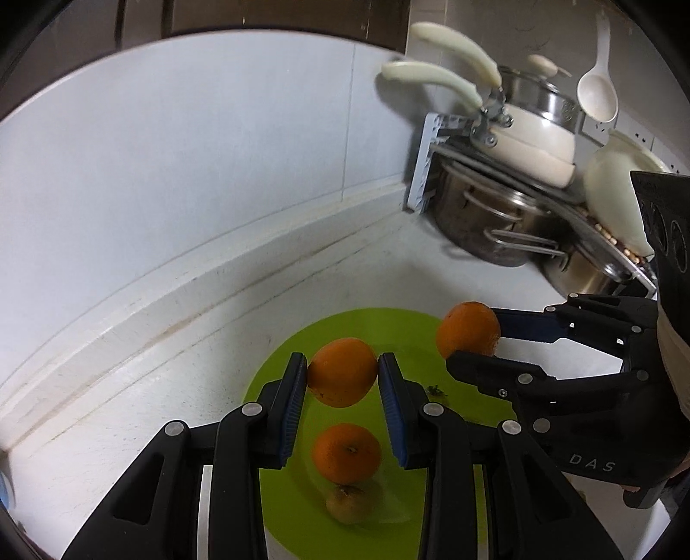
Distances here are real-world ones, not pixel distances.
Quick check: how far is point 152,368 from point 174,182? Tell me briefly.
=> roughly 16.4cm
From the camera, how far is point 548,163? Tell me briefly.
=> Roughly 22.5cm.
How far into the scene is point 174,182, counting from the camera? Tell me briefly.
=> Roughly 16.4cm.
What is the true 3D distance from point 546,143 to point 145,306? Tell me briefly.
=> Around 46.8cm.
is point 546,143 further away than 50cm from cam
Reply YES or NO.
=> NO
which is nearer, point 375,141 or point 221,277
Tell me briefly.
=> Point 221,277, by the look of it.
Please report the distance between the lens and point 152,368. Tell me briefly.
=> I'd say 19.1cm.
